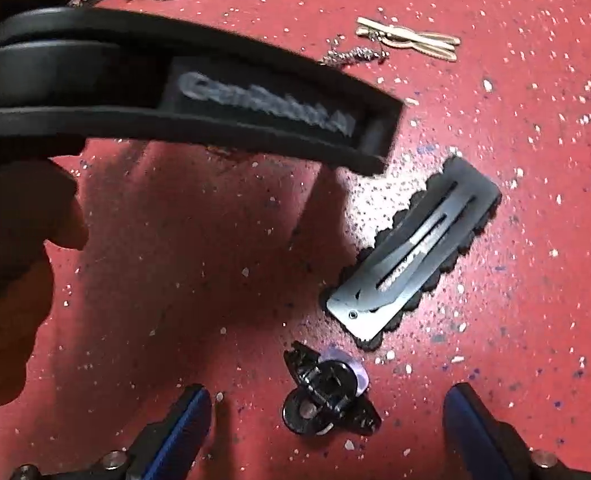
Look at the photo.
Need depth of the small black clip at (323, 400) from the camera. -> 0.096 m
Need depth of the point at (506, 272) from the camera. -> 0.114 m
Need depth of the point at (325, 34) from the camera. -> 0.174 m
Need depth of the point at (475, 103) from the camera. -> 0.139 m
